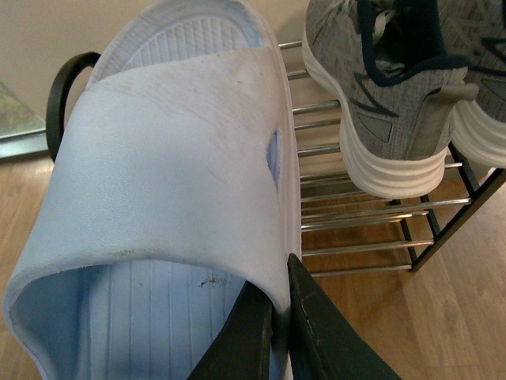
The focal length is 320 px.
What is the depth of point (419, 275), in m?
0.628
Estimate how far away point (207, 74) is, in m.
0.100
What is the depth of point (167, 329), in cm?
12.6
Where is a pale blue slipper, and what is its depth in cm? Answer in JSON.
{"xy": [175, 175], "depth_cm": 7.9}
